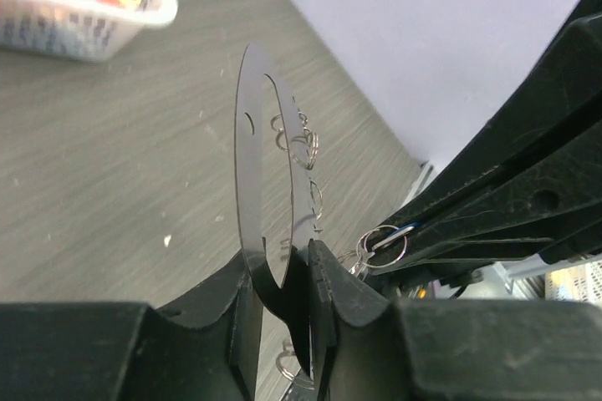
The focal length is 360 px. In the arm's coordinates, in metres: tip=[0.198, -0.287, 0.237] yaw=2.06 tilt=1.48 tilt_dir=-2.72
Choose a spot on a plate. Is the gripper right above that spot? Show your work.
Plate: at (249, 167)
Spot straight below the gripper: (136, 342)
Offset right in the image ~ -0.031 m (as if seen from straight overhead; perspective puts the point's pixel right of the landing spot)
Offset up in the image ~ 0.012 m
Image right, in the arm's axes = (cos(yaw), sin(yaw)) = (cos(2.06), sin(2.06)) = (-0.470, 0.883)
Image up, in the arm's axes = (-sin(yaw), cos(yaw)) = (-0.883, -0.470)
Move = offset right * image right + offset up * image up = -0.031 * (-0.470, 0.883) + 0.012 * (-0.883, -0.470) = (0.004, -0.033) m
Goal = tip + move = (0.198, -0.287) + (0.004, -0.033) = (0.202, -0.320) m
Length of the move = sqrt(0.004**2 + (-0.033)**2) = 0.033 m
Lined up (within 0.02 m)? 0.033 >= 0.02, so no
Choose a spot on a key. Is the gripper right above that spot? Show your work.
Key: at (395, 236)
Spot straight below the gripper: (136, 342)
Offset right in the image ~ 0.044 m
Offset up in the image ~ 0.008 m
Image right, in the arm's axes = (cos(yaw), sin(yaw)) = (cos(2.06), sin(2.06)) = (-0.470, 0.883)
Image up, in the arm's axes = (-sin(yaw), cos(yaw)) = (-0.883, -0.470)
Move = offset right * image right + offset up * image up = 0.044 * (-0.470, 0.883) + 0.008 * (-0.883, -0.470) = (-0.028, 0.035) m
Goal = tip + move = (0.198, -0.287) + (-0.028, 0.035) = (0.170, -0.252) m
Length of the move = sqrt((-0.028)**2 + 0.035**2) = 0.045 m
Lined up (within 0.02 m)? 0.045 >= 0.02, so no
